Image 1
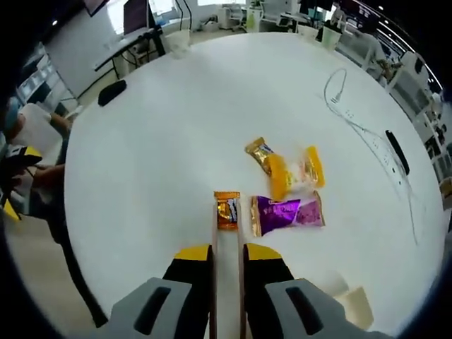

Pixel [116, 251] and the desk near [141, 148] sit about 16 centimeters from each other.
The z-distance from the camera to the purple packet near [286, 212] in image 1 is 14 centimeters.
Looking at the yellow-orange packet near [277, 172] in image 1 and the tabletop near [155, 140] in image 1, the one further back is the tabletop.
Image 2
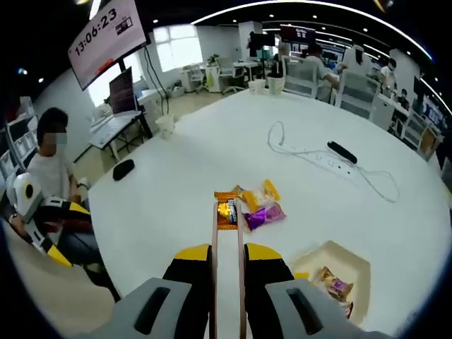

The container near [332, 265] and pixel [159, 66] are 514 centimeters apart.
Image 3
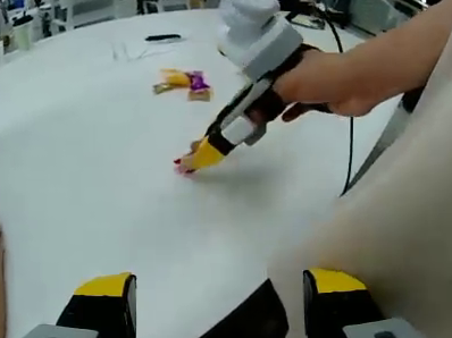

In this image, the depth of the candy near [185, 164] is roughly 29 centimeters.
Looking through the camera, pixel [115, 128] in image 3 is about 35 centimeters away.
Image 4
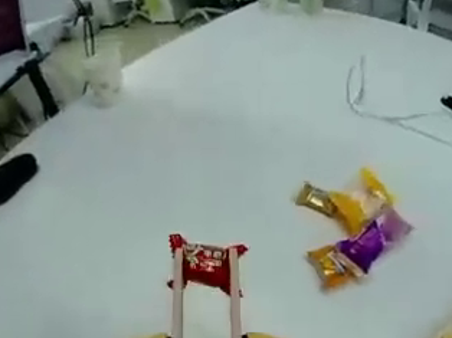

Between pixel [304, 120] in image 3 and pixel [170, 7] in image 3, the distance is 293 centimeters.
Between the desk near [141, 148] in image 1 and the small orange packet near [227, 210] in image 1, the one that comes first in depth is the small orange packet.
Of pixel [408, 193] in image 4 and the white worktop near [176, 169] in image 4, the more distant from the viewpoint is the white worktop near [176, 169] in image 4.
